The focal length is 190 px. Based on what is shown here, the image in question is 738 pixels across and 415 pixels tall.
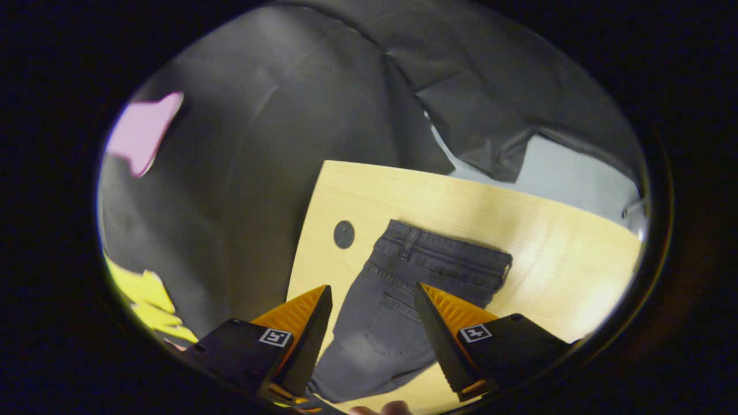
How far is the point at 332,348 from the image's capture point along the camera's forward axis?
0.295 metres

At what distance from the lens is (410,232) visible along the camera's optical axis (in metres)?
0.239

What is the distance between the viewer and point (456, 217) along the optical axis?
8.30 inches

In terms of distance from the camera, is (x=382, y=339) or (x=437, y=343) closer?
(x=437, y=343)

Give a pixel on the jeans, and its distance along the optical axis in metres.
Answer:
(387, 312), 0.233 metres

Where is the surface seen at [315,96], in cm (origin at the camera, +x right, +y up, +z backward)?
(-12.1, 29.2, -32.3)

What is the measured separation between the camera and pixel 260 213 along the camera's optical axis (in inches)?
13.26

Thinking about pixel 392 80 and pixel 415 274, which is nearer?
pixel 415 274

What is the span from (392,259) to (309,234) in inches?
9.17

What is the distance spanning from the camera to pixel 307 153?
38.0cm

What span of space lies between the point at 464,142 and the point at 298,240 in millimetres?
813

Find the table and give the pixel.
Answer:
[565, 259]

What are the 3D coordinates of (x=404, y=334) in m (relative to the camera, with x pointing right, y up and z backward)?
(0.049, -0.197, -0.206)

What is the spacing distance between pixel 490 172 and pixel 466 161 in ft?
0.467

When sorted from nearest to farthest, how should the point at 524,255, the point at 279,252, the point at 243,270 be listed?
the point at 524,255 < the point at 243,270 < the point at 279,252

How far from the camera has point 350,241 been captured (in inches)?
12.71

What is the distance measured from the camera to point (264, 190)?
1.088ft

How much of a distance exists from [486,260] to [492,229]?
41 millimetres

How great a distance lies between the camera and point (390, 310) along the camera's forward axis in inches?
9.05

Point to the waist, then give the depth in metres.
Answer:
[450, 248], 0.198 metres
